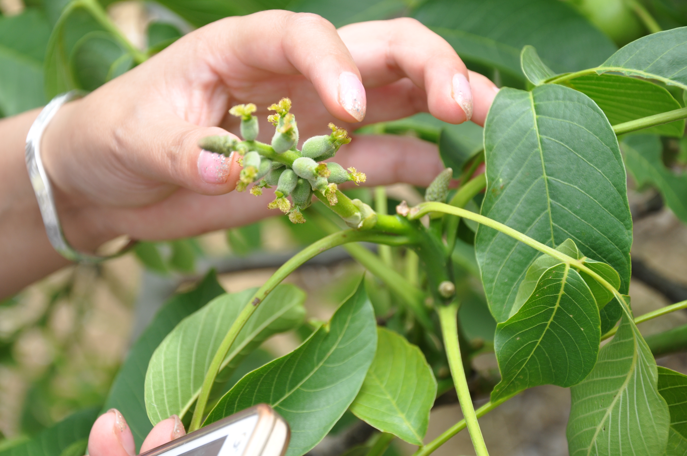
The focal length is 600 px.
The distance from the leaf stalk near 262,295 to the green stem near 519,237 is 0.10 meters.
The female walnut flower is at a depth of 0.19 meters.
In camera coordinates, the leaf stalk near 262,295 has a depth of 0.23 meters.
